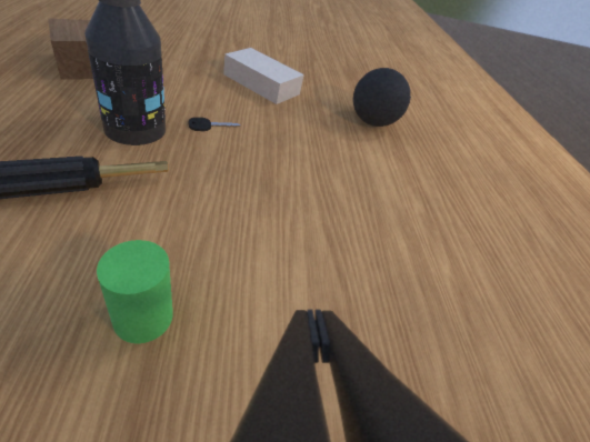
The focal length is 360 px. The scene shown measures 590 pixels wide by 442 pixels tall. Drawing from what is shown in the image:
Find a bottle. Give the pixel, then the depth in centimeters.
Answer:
[126,63], 27.3 centimeters

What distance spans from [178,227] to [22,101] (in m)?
0.22

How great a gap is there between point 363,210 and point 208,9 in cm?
52.4

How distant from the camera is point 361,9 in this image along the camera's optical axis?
0.84 m

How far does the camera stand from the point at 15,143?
297 millimetres

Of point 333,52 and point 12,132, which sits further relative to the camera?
point 333,52

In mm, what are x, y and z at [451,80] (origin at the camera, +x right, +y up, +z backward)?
(268, 242, -611)

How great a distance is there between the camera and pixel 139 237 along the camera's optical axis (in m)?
0.26

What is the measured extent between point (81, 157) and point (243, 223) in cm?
13.1

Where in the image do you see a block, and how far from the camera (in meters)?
[262, 74], 0.422 meters

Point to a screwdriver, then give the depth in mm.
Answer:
[51,176], 253 mm

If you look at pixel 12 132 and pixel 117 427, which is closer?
pixel 117 427

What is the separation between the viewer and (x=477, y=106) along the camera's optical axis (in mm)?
552

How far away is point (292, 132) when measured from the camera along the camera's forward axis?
394mm

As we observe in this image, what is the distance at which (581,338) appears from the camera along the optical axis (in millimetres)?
271

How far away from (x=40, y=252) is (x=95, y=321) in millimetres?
66

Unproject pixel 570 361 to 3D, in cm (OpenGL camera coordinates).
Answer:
(19.2, -9.8, -25.5)

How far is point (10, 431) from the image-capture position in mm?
166

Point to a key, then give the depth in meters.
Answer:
(207, 123), 0.368 meters

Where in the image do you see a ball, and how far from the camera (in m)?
(381, 97), 0.392 m

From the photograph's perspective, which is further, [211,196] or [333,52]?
[333,52]

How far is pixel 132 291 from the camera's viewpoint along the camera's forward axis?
17.1cm

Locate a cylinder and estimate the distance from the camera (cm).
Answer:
(137, 290), 17.1 cm
